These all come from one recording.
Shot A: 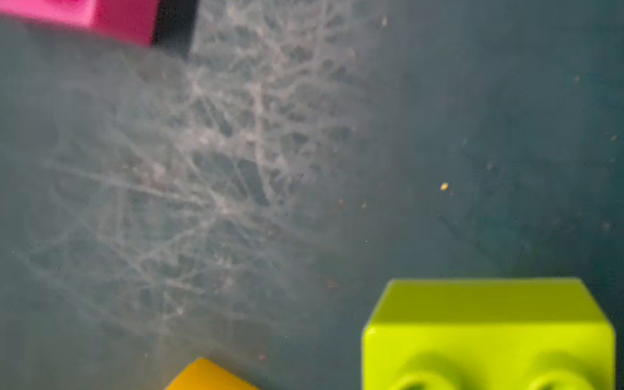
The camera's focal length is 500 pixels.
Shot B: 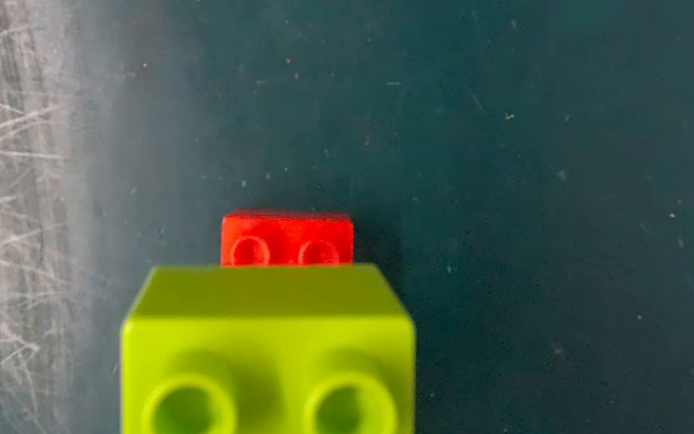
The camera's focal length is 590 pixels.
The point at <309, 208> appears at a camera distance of 16.2 cm.
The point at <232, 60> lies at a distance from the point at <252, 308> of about 9.8 cm.
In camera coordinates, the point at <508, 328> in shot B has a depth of 16.8 cm.
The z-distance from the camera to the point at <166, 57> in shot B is 15.7 cm.
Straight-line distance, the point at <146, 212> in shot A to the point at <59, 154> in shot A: 2.4 cm.
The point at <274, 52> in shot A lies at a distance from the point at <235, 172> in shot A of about 2.8 cm.
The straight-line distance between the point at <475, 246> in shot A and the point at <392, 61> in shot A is 4.5 cm.
